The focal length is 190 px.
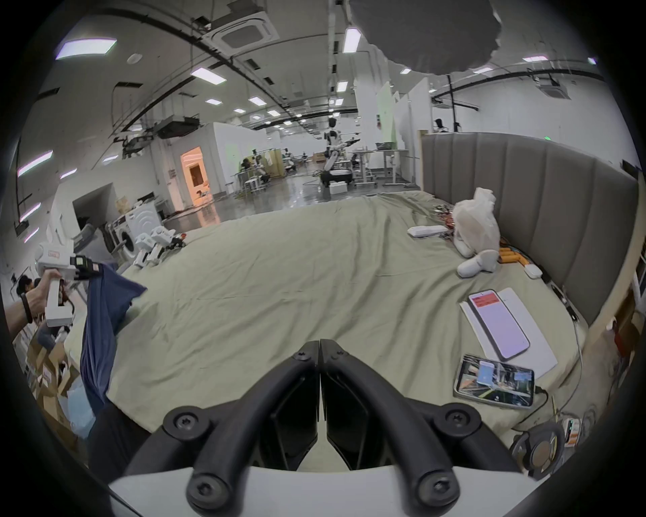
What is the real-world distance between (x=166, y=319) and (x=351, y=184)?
3.956 meters

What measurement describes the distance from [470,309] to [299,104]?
8.130 metres

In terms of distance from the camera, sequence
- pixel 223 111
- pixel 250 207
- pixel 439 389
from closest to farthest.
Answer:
pixel 439 389, pixel 250 207, pixel 223 111

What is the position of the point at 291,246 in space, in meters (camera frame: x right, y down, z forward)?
(-0.109, -0.043, 0.651)

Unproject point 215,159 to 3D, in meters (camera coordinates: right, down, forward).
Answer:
(-3.869, -3.572, 5.591)

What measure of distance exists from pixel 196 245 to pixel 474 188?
130.8 centimetres

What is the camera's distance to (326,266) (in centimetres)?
51.0

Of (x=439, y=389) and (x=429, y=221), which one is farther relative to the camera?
(x=429, y=221)

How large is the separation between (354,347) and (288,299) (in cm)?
18.9

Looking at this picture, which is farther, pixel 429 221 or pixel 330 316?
pixel 429 221

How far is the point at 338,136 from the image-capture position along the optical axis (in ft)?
11.525

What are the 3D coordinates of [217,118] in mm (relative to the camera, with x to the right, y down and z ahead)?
(-4057, -5409, 5310)

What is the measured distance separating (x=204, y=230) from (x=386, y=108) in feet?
13.450

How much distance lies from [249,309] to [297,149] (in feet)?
23.321

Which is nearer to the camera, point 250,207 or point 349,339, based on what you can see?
point 349,339

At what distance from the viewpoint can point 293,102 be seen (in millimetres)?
5662

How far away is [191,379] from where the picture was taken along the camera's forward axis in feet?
0.827

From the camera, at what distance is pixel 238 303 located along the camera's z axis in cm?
43.1

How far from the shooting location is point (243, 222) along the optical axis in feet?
3.426

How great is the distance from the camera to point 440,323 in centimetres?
29.2

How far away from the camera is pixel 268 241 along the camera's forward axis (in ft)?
2.362

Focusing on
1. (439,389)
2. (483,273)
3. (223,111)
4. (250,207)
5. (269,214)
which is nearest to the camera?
(439,389)

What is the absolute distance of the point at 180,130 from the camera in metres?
4.494
